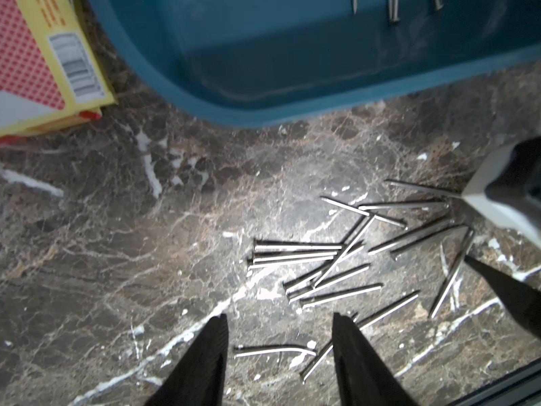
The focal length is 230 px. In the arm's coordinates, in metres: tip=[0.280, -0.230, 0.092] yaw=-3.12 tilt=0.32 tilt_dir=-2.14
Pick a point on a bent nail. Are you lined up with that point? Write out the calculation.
Bent nail: pixel (275, 350)
Where the gripper would land: (263, 250)
Offset right in the image ≈ 0.010 m
Offset up in the image ≈ -0.086 m
Image right, in the arm's axes = (cos(yaw), sin(yaw)) = (cos(-3.12), sin(-3.12)) = (-1.000, -0.022)
Image up, in the arm's axes = (-sin(yaw), cos(yaw)) = (0.022, -1.000)
Move = offset right × image right + offset up × image up = 0.010 × (-1.000, -0.022) + (-0.086) × (0.022, -1.000) = (-0.012, 0.086) m
New position = tip + move = (0.280, -0.230) + (-0.012, 0.086) = (0.268, -0.144) m
Distance to move = √((-0.012)² + 0.086²) = 0.087 m
Lined up (within 0.02 m)? 0.087 ≥ 0.02, so no
